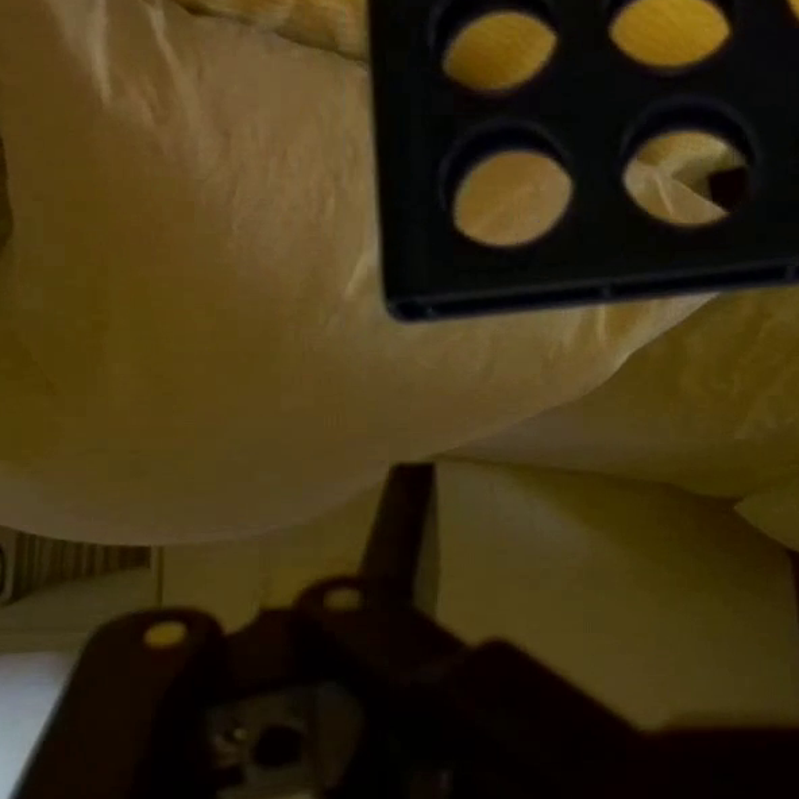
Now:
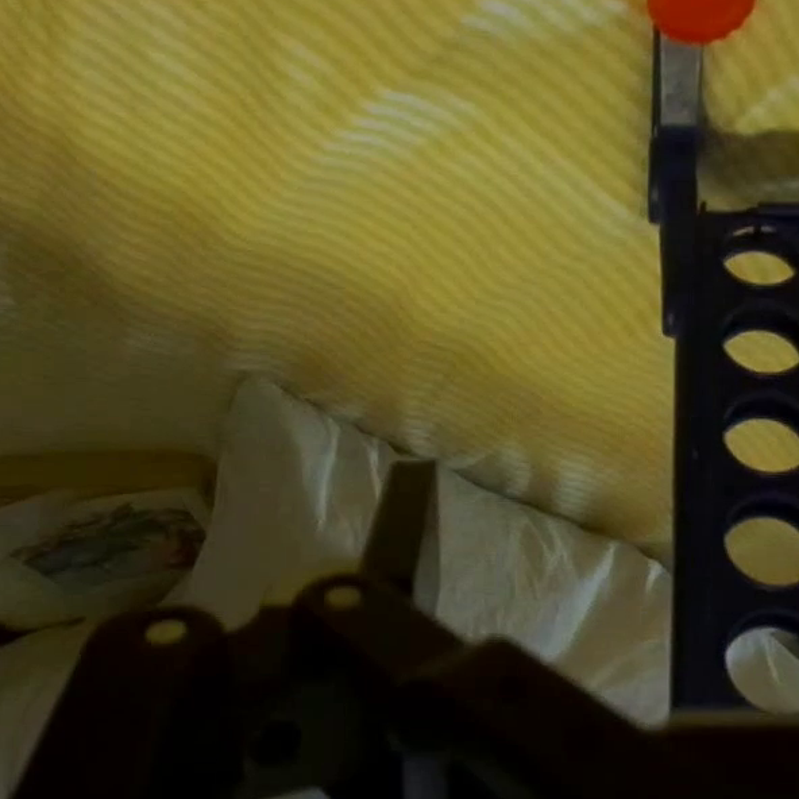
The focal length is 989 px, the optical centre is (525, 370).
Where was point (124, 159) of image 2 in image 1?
out of view
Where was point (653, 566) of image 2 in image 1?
hidden
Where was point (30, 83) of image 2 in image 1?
out of view
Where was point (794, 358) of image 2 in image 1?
out of view
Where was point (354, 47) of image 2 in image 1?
out of view
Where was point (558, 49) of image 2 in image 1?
out of view
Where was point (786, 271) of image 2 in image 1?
out of view
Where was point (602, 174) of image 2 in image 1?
out of view
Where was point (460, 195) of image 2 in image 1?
out of view
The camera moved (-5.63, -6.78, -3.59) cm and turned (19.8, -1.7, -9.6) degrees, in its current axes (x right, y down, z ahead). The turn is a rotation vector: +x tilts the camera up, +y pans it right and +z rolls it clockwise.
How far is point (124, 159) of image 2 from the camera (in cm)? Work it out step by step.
In image 1: out of view, so can't triangulate
Depth by eye ≈ 36.7 cm
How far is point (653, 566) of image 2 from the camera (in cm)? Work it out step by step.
In image 1: hidden, so can't triangulate
Depth by eye ≈ 60.8 cm
